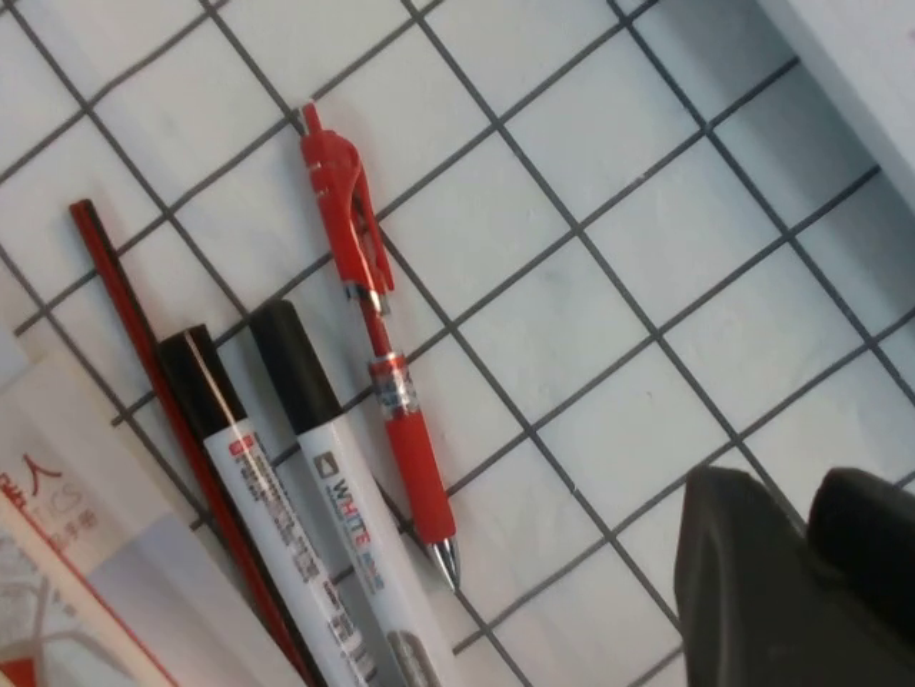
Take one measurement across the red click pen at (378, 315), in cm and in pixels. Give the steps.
Physical span ~ 14.4 cm
Endpoints: (322, 125), (459, 591)
Apparent span = sqrt((459 - 322)**2 + (591 - 125)**2) = 486 px
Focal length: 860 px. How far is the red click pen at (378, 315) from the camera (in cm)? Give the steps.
Depth = focal length * physical span / apparent span = 860 * 14.4 / 486 = 25.5 cm
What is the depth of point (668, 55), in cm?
25.6
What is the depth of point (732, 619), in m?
0.07
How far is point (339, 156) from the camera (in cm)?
25.2
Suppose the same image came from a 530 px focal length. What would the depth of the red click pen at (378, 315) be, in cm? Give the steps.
Depth = focal length * physical span / apparent span = 530 * 14.4 / 486 = 15.7 cm
